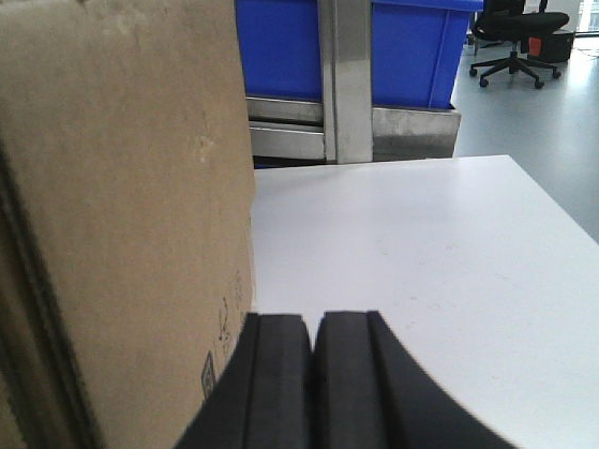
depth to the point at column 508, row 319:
0.420 metres
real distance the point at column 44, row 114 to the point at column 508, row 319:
0.394 metres
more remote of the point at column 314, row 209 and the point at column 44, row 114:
The point at column 314, row 209
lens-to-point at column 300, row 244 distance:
0.537 metres
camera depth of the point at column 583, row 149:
2.589 metres
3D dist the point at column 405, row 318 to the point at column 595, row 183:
2.183 metres
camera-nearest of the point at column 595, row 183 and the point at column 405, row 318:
The point at column 405, row 318
